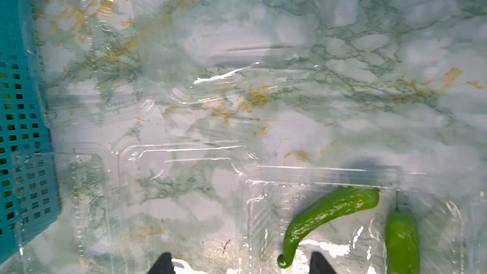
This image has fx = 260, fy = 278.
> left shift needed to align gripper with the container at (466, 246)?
no
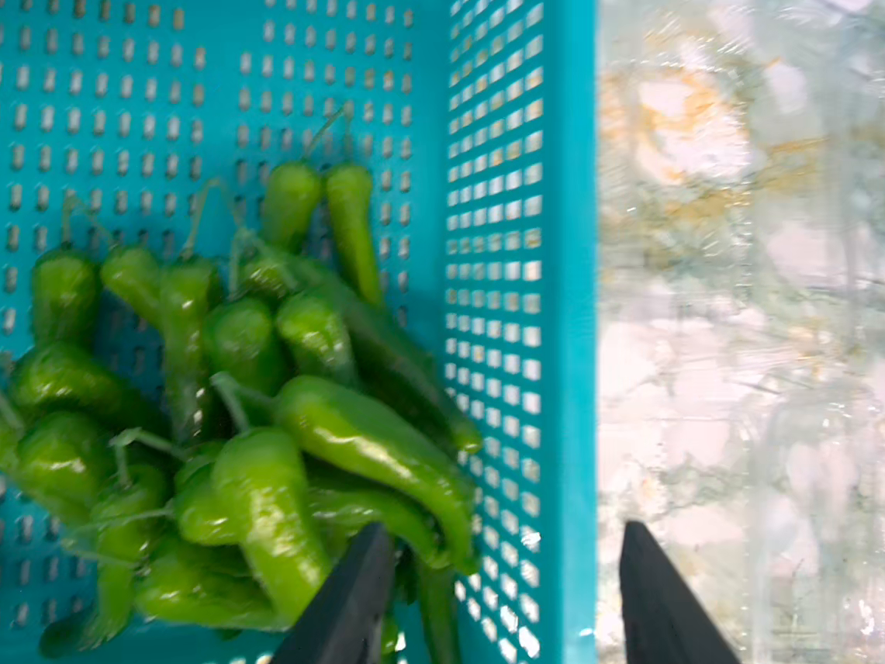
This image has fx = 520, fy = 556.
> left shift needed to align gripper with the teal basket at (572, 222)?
no
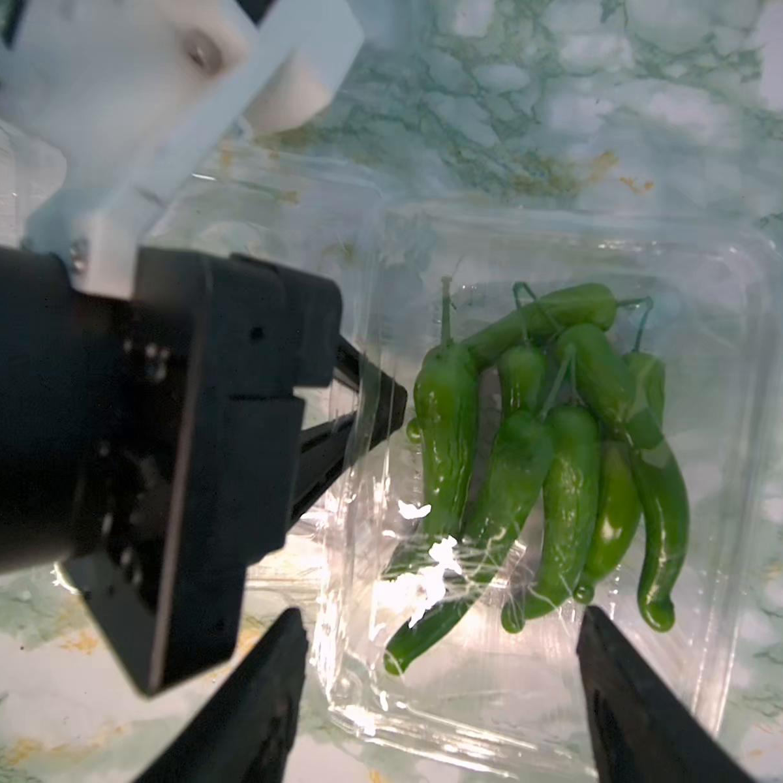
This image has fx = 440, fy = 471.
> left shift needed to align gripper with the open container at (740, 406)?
no
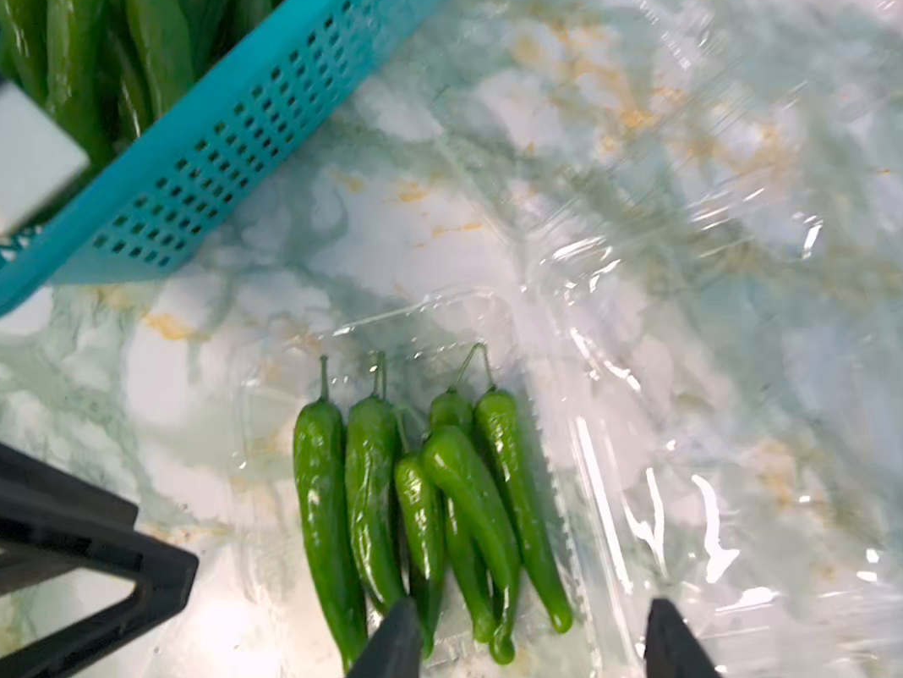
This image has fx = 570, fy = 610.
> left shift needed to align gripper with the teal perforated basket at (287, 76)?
yes
